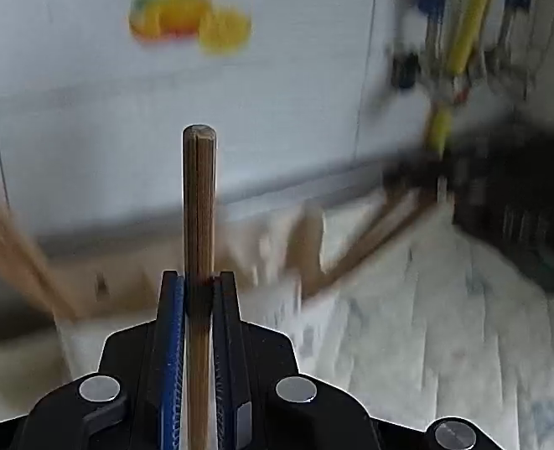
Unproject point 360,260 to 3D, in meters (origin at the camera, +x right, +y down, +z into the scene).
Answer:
(0.056, 0.024, 0.342)

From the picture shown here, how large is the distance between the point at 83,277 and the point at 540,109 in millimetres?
624

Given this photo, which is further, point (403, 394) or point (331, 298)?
point (403, 394)

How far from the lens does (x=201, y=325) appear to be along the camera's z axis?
12.3 centimetres

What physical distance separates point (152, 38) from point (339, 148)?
23.0 centimetres

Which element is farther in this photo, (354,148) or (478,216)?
(354,148)

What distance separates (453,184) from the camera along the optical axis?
0.225m

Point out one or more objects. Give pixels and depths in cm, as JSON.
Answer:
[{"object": "quilted cloth", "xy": [490, 369], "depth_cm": 44.1}, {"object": "brown wooden chopstick", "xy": [199, 202], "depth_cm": 11.6}]

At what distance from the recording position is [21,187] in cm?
33.5

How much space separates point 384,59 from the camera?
18.71 inches

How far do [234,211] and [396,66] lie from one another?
21.6 centimetres

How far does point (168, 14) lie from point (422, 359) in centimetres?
36.1

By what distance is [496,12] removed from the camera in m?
0.502

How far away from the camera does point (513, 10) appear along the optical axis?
494 mm

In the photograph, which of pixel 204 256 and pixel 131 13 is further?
pixel 131 13

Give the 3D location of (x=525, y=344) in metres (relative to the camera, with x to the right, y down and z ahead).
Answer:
(0.249, 0.124, 0.464)

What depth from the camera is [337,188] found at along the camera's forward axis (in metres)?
0.497

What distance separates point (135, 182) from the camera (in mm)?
388
